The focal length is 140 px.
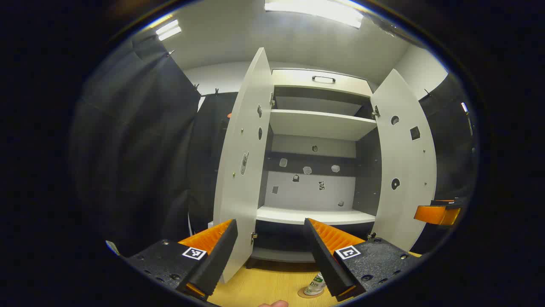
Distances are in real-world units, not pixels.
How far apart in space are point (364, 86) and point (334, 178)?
576mm

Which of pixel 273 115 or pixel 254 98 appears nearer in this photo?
pixel 254 98

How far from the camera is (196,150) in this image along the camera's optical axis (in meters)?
0.969

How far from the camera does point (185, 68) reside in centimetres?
171.0

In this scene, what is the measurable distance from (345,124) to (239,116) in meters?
0.480

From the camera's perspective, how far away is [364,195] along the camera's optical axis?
51.9 cm

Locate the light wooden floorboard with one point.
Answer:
(264, 285)

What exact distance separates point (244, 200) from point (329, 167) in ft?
1.798

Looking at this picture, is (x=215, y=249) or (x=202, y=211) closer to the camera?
(x=215, y=249)

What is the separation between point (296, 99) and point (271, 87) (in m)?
0.201

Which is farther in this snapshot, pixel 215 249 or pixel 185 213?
pixel 185 213

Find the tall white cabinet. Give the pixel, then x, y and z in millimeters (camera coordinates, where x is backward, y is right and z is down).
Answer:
(317, 123), at (-574, 206, -162)

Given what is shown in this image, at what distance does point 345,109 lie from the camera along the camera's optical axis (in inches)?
24.86

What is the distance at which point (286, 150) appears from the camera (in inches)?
29.35

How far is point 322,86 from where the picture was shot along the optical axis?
505 mm

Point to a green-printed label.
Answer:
(315,285)

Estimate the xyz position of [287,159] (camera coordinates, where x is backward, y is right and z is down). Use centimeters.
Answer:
(-73.3, 8.4, 2.2)

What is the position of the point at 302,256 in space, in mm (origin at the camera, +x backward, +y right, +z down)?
(-390, 121, 451)

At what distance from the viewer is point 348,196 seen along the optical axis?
638 mm

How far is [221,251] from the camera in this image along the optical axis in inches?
3.25
